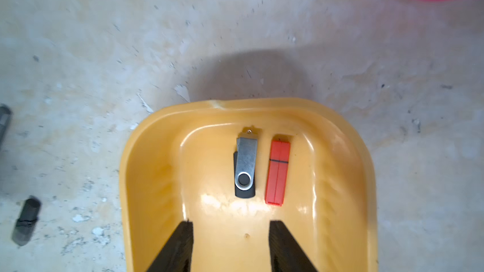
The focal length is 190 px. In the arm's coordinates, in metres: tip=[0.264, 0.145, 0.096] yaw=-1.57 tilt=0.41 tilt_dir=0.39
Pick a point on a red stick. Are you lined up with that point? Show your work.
Red stick: at (278, 173)
Going straight down, the gripper lands at: (238, 176)
Error right in the image ≈ 0.034 m
Error up in the image ≈ 0.004 m
Image right, in the arm's axes = (cos(yaw), sin(yaw)) = (cos(-1.57), sin(-1.57)) = (0.001, -1.000)
Image up, in the arm's axes = (-sin(yaw), cos(yaw)) = (1.000, 0.001)
Move = error right × image right + error up × image up = 0.034 × (0.001, -1.000) + 0.004 × (1.000, 0.001) = (0.004, -0.034) m
New position = tip + move = (0.264, 0.145) + (0.004, -0.034) = (0.268, 0.111) m
Distance to move = √(0.004² + (-0.034)²) = 0.034 m
Lined up (within 0.02 m)? 0.034 ≥ 0.02, so no
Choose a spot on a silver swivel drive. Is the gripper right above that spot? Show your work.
Silver swivel drive: at (245, 165)
Going straight down, the gripper lands at: (238, 176)
Error right in the image ≈ 0.006 m
Error up in the image ≈ 0.009 m
Image right, in the arm's axes = (cos(yaw), sin(yaw)) = (cos(-1.57), sin(-1.57)) = (0.001, -1.000)
Image up, in the arm's axes = (-sin(yaw), cos(yaw)) = (1.000, 0.001)
Move = error right × image right + error up × image up = 0.006 × (0.001, -1.000) + 0.009 × (1.000, 0.001) = (0.009, -0.006) m
New position = tip + move = (0.264, 0.145) + (0.009, -0.006) = (0.273, 0.139) m
Distance to move = √(0.009² + (-0.006)²) = 0.011 m
Lined up (within 0.02 m)? 0.011 < 0.02, so yes
